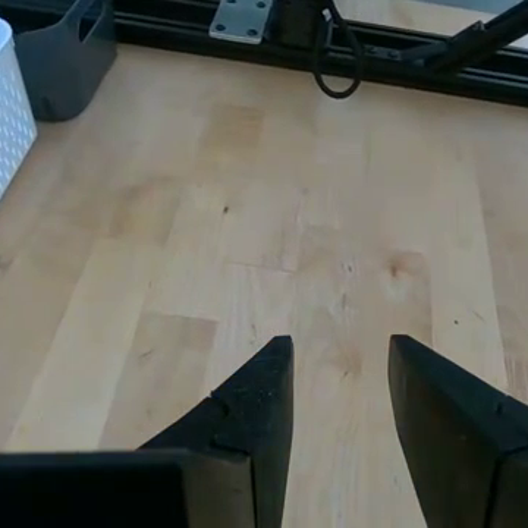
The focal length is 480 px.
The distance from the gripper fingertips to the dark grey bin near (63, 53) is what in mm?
350 millimeters.
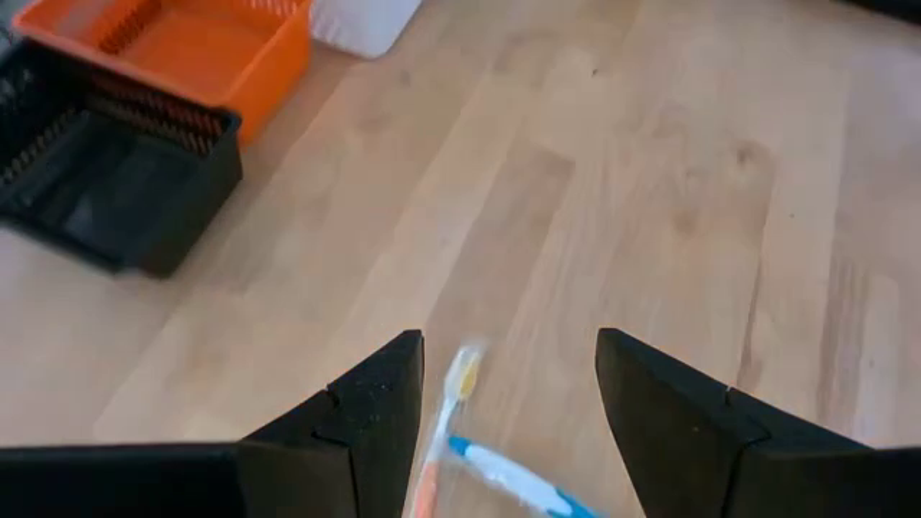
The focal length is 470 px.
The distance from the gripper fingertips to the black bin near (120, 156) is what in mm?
335 millimeters.
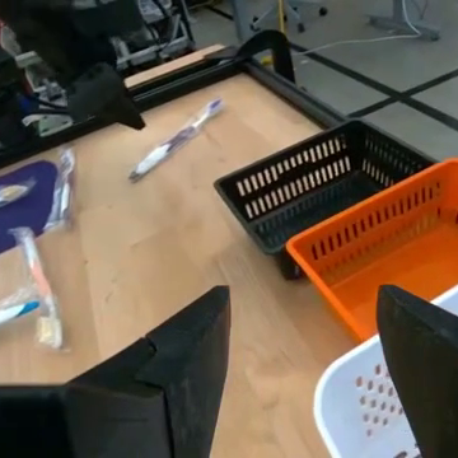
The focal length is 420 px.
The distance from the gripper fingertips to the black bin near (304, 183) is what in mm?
297 millimeters.
